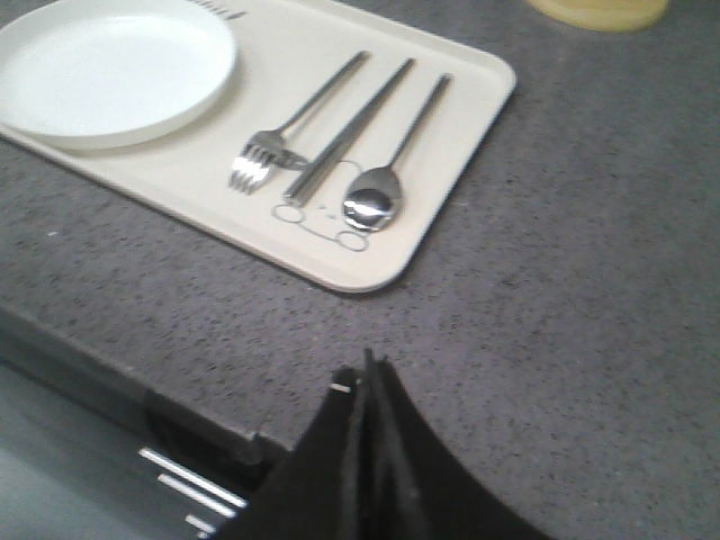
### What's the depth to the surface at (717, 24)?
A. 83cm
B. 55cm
B. 55cm

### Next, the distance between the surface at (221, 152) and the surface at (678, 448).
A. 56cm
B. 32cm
B. 32cm

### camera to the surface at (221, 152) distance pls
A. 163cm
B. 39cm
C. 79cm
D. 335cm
B. 39cm

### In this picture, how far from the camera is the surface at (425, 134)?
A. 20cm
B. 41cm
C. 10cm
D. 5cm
B. 41cm

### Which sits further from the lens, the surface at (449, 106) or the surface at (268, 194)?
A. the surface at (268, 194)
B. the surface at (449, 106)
B. the surface at (449, 106)

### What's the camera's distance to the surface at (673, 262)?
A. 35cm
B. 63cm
A. 35cm

